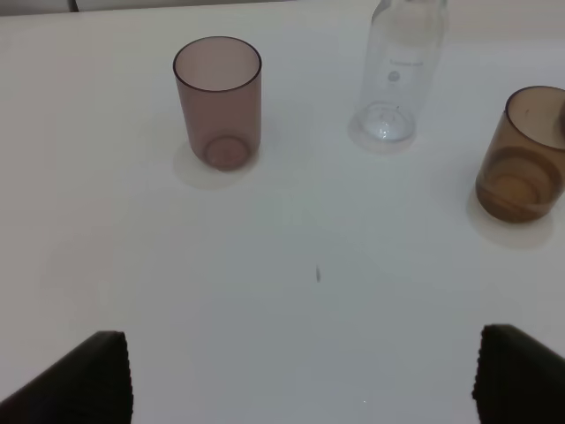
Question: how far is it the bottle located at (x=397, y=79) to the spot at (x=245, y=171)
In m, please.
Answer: Roughly 0.148 meters

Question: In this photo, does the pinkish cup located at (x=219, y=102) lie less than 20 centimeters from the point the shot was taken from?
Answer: No

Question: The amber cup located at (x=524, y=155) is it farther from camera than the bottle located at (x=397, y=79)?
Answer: No

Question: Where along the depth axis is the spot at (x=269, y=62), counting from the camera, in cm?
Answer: Roughly 56.8 centimeters

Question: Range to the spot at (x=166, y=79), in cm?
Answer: Roughly 54.9 centimeters

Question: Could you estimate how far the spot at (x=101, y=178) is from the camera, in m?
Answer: Roughly 0.459 meters

